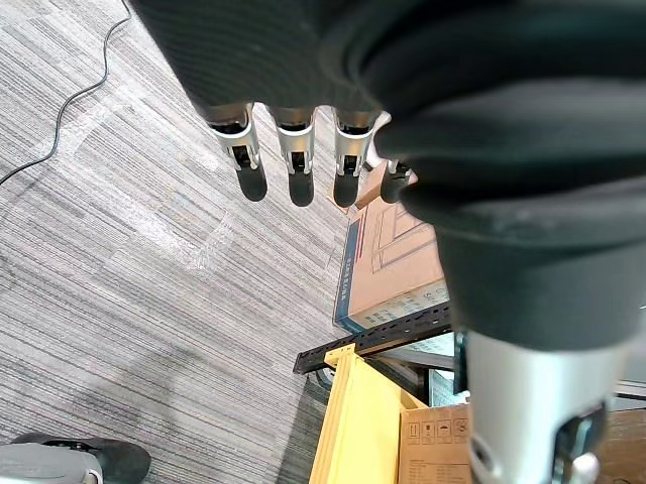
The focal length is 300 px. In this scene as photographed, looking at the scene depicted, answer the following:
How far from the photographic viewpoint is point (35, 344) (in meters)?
0.454

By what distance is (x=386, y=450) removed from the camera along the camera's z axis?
0.541m

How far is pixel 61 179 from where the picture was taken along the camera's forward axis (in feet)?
1.912

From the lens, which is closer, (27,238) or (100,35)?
(27,238)

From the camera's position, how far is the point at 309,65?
0.229 ft

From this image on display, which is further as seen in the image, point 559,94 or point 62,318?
point 62,318

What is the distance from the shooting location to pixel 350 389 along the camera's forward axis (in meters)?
0.558

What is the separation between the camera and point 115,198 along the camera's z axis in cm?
63.4

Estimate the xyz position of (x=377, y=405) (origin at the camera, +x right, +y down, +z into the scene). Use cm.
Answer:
(9.1, 29.7, 57.5)

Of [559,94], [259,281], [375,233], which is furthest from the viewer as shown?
[375,233]

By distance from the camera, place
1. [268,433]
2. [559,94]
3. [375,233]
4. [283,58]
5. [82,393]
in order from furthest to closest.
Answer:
1. [375,233]
2. [268,433]
3. [82,393]
4. [283,58]
5. [559,94]

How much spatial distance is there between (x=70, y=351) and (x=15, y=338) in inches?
2.84

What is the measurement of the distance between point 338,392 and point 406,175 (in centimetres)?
53.0

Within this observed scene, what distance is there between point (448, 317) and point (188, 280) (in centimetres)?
52.2

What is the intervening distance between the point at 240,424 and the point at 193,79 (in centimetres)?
65.3

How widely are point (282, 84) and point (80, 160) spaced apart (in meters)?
0.757

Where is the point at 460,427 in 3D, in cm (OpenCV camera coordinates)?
(21.9, 29.3, 49.9)

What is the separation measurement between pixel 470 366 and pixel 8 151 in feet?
2.665

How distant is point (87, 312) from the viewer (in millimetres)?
513

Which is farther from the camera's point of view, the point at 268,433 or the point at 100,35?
the point at 100,35

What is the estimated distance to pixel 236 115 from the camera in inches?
4.11

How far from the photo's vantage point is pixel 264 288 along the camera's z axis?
75.8cm

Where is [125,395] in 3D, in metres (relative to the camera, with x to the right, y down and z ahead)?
(-0.338, 0.240, 0.497)
